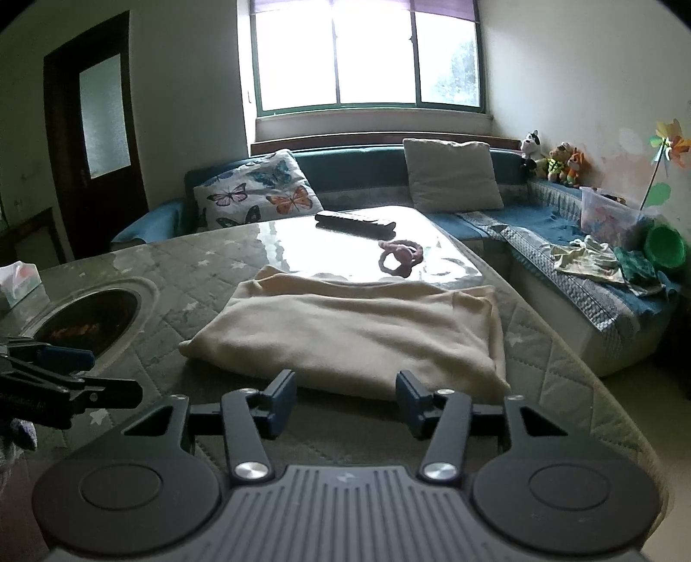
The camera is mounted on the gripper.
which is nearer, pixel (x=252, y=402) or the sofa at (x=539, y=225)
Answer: Pixel (x=252, y=402) is the nearer one.
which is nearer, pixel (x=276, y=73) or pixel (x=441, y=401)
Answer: Pixel (x=441, y=401) is the nearer one.
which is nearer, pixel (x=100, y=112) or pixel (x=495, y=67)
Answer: Pixel (x=100, y=112) is the nearer one.
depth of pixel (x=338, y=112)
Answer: Pixel (x=338, y=112) sits about 2.3 meters away.
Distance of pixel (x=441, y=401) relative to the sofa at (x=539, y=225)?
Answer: My estimate is 1.8 meters.
